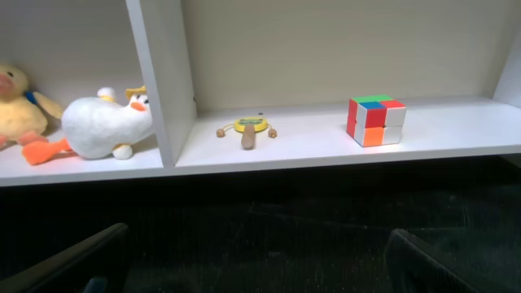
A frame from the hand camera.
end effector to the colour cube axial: 23 centimetres.
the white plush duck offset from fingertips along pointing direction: 21 centimetres.
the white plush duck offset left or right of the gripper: Left by 18 centimetres.
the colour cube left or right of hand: Right.
